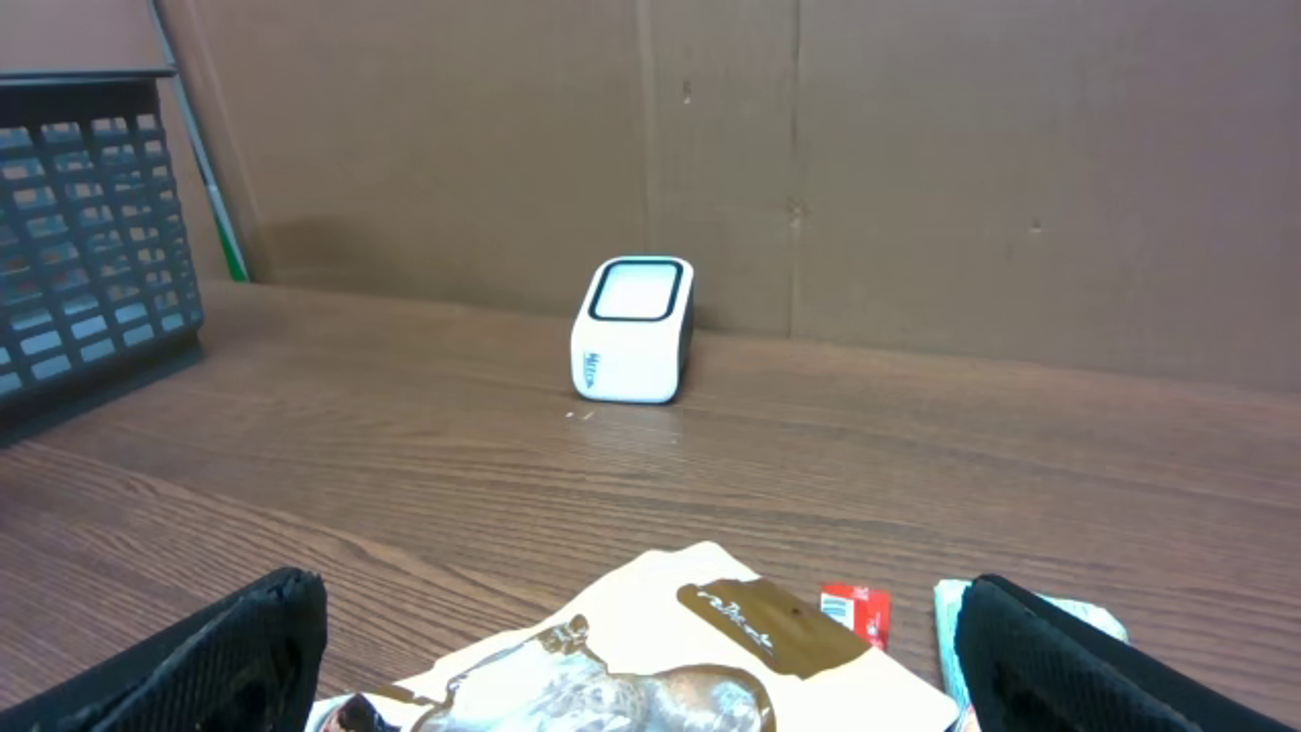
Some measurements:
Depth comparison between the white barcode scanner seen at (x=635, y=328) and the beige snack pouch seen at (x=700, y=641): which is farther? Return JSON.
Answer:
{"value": "white barcode scanner"}
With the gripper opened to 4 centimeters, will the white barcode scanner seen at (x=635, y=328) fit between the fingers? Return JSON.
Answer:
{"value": false}
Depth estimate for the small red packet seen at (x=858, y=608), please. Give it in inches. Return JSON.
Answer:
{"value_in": 12.8}
